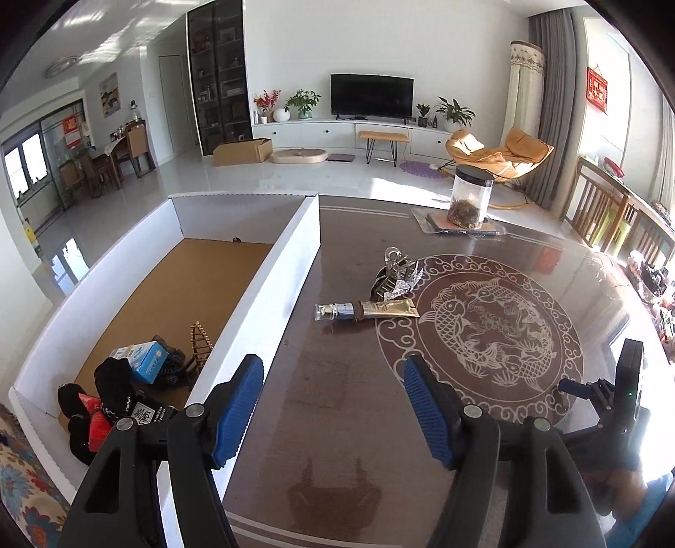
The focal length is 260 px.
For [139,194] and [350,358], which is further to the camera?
[139,194]

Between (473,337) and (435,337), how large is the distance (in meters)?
0.059

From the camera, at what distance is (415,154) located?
7.830 feet

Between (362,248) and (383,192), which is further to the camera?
(383,192)

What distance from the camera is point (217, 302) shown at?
36.6cm

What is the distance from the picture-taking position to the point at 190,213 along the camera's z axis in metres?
0.447

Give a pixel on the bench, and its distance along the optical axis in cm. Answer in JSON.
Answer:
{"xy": [383, 135], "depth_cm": 221.5}

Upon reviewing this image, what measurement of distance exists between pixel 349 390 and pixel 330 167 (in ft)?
7.881

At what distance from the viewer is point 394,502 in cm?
17.7

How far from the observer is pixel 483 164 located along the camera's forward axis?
1.477m

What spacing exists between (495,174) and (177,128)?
14.886 feet

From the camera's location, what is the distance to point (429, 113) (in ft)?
7.057

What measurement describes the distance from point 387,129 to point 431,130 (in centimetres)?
47.6

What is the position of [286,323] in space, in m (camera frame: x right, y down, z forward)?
(-0.057, 0.041, 0.330)

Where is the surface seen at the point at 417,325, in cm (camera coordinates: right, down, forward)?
(11.5, 4.4, 32.8)

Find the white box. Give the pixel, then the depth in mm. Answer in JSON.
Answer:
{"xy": [270, 295], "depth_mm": 264}

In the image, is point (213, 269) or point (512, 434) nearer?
point (512, 434)

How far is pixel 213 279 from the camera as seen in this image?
40.3cm

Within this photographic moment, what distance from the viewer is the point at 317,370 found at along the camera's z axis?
0.287 meters
